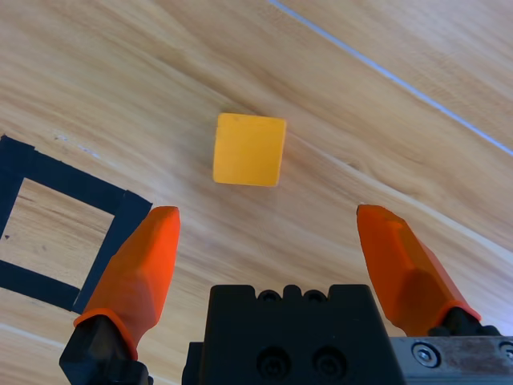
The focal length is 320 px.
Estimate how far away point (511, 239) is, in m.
0.255
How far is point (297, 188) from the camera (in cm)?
22.7
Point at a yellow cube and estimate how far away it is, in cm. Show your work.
Position in the image: (248, 148)
Edges: (245, 184), (252, 115)
Size in pixels = sqrt((252 - 245)**2 + (184 - 115)**2) = 69 px
Real size ~ 3.8 cm
Distance = focal length * real size / size in pixels = 320 * 3.8 / 69 = 17.6 cm
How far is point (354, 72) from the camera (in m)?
0.213
